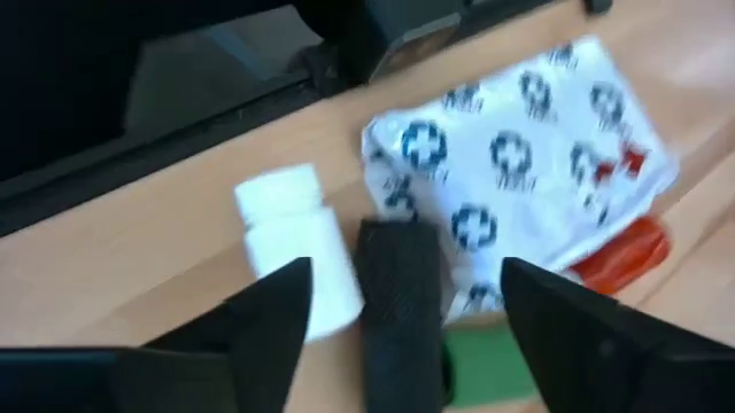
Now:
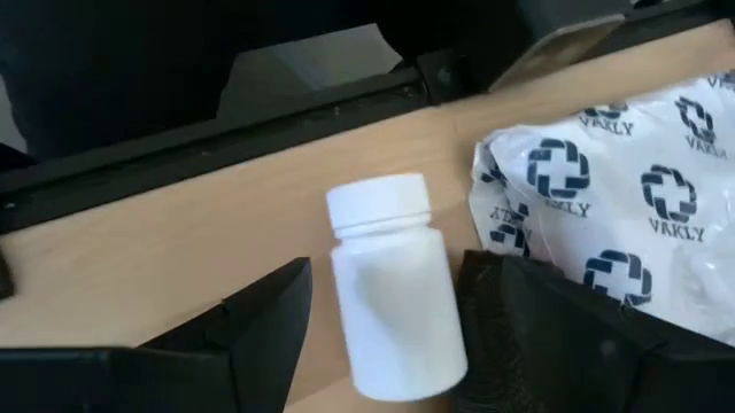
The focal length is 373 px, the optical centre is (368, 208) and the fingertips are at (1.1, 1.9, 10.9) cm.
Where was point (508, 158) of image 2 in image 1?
[387, 140]
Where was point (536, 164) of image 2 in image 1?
[407, 143]
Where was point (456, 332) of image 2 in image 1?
[351, 282]
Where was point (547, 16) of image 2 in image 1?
[393, 26]
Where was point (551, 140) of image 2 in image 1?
[418, 122]
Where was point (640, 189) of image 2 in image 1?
[488, 154]
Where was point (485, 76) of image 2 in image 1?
[364, 71]
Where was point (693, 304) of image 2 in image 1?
[527, 236]
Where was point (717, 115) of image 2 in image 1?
[552, 84]
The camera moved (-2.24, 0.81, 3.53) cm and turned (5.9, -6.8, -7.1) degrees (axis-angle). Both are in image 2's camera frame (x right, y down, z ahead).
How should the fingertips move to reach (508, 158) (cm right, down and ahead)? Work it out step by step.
In image 1: (387, 140)
Lens distortion: small
Without the rotation = (387, 140) rotated by (-5.9, 6.8, 7.1) degrees = (437, 184)
Shift in x = 437 - 508 = -71 px
Pixels from centre = 437 - 368 = 69 px
Depth = (focal length * move right - pixels from centre * move ahead) / shift = (373 * (-2.24) - 69 * 3.53) / (-71) = (-835.52 - 243.57) / (-71) = -1079.09 / (-71) = 15.2 cm
Right of the camera = (x - centre x) * depth / focal length = (508 - 368) * 15.2 / 373 = 5.7 cm
Down from the camera = (y - centre y) * depth / focal length = (158 - 208) * 15.2 / 373 = -2.0 cm
Offset = (right, down, depth) - fingertips = (5.7, -2.0, 15.2) - (1.1, 1.9, 10.9) = (4.6, -3.9, 4.3) cm
Between the fingers? no
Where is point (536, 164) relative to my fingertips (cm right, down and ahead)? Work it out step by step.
In image 1: (407, 143)
Lens distortion: small
Without the rotation = (407, 143) rotated by (-5.9, 6.8, 7.1) degrees = (457, 189)
Shift in x = 457 - 536 = -79 px
Pixels from centre = 457 - 368 = 89 px
Depth = (focal length * move right - pixels from centre * move ahead) / shift = (373 * (-2.24) - 89 * 3.53) / (-79) = (-835.52 - 314.17) / (-79) = -1149.69 / (-79) = 14.6 cm
Right of the camera = (x - centre x) * depth / focal length = (536 - 368) * 14.6 / 373 = 6.6 cm
Down from the camera = (y - centre y) * depth / focal length = (164 - 208) * 14.6 / 373 = -1.7 cm
Offset = (right, down, depth) - fingertips = (6.6, -1.7, 14.6) - (1.1, 1.9, 10.9) = (5.5, -3.6, 3.7) cm
Between the fingers? no
